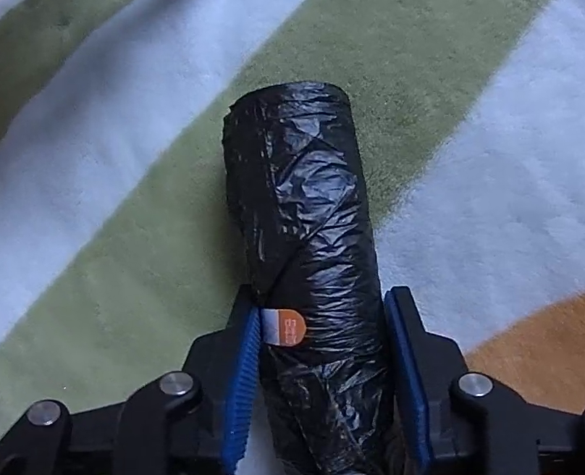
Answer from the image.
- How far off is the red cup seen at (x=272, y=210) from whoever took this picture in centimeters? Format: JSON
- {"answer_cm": null}
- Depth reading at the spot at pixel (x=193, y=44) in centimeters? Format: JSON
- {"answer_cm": 14.6}
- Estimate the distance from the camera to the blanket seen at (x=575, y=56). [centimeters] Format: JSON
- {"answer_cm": 10.8}
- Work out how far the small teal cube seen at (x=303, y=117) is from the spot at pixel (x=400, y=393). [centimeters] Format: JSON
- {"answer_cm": null}
